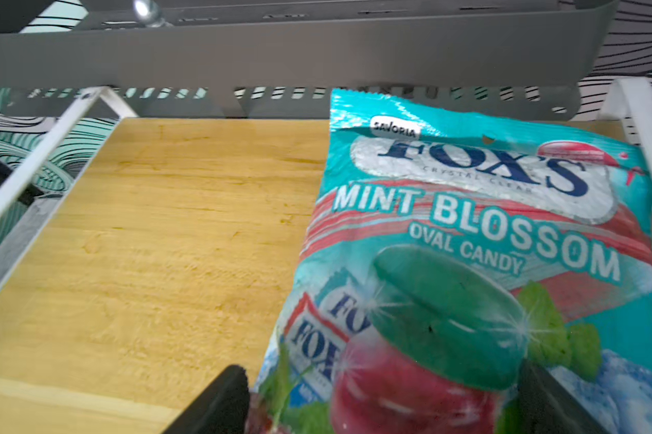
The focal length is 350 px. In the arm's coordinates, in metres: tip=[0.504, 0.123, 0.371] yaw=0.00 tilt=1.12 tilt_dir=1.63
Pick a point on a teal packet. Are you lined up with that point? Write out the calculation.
Teal packet: pixel (474, 266)
Going straight down, the gripper lands at: (384, 400)
Gap right in the picture ~ 0.029 m
Gap up in the picture ~ 0.025 m
Picture right, in the arm's axes = (cos(yaw), sin(yaw)) = (cos(0.00), sin(0.00)) = (1.000, 0.000)
Picture up, in the arm's axes = (-sin(yaw), cos(yaw)) = (0.000, 1.000)
Move = gap right * picture right + gap up * picture up = 0.029 * (1.000, 0.000) + 0.025 * (0.000, 1.000) = (0.029, 0.025) m
Target = tip + move = (0.504, 0.123) + (0.029, 0.025) = (0.533, 0.148) m
Length of the move = sqrt(0.029**2 + 0.025**2) = 0.038 m
Lined up (within 0.02 m)? 0.038 >= 0.02, so no
